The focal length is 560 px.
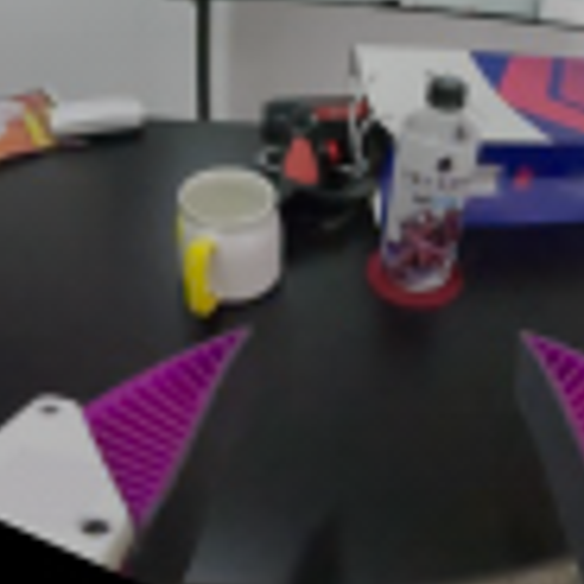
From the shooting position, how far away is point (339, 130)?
622mm

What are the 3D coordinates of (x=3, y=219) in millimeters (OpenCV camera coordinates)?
(-314, -55, 538)

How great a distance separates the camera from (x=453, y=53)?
0.714 m

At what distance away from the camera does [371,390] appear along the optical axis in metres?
0.414

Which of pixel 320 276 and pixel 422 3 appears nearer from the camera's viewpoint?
pixel 320 276

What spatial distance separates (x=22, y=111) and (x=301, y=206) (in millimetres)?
462

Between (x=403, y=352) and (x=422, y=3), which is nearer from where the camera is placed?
(x=403, y=352)

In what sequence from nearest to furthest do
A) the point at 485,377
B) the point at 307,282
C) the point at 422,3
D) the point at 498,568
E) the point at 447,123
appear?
1. the point at 498,568
2. the point at 447,123
3. the point at 485,377
4. the point at 307,282
5. the point at 422,3

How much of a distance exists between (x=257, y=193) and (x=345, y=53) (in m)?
1.033

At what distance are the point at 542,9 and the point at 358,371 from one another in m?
0.801

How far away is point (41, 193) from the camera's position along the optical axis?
0.580 meters

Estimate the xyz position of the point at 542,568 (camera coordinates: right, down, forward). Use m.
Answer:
(0.147, 0.196, 0.305)

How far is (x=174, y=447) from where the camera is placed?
0.116 meters

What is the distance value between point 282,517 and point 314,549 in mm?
29

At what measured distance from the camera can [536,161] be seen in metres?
0.528

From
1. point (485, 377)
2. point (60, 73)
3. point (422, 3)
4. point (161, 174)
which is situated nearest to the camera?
point (485, 377)

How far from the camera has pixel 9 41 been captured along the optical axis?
4.450 ft

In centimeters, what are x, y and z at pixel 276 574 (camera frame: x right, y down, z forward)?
(-1.7, 17.6, 30.5)

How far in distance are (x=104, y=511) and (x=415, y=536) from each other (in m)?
0.287

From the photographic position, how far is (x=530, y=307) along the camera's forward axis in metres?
0.480

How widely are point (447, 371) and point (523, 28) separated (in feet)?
4.043

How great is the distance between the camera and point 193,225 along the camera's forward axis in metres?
0.432
